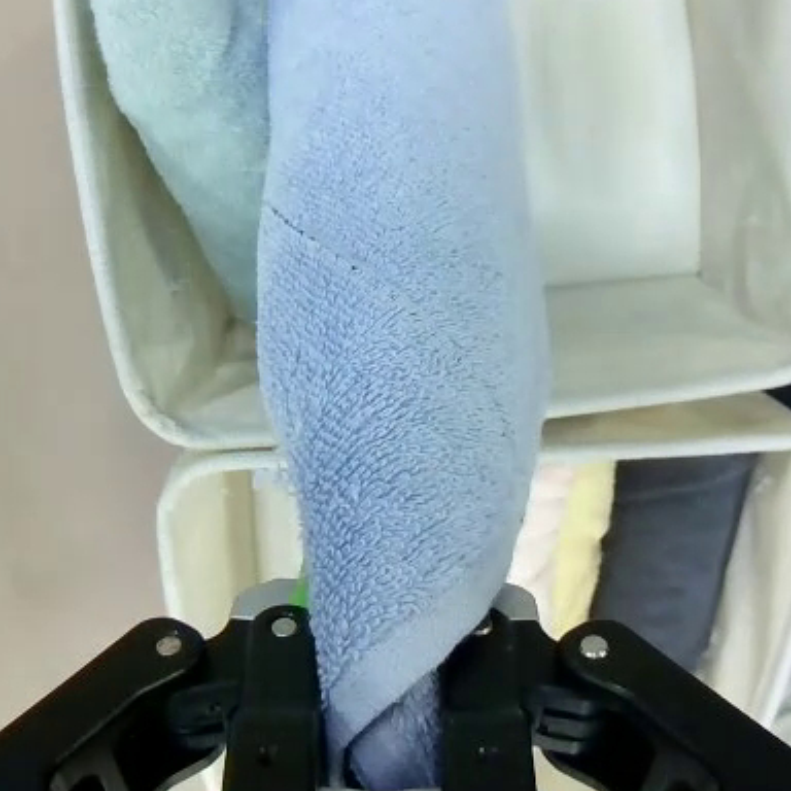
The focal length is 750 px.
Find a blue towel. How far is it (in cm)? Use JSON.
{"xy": [400, 328], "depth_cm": 11.9}
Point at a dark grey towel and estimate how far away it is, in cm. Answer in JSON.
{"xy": [670, 538], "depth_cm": 34.8}
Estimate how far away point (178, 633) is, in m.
0.103
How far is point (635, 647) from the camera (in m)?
0.096
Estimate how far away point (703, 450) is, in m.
0.264
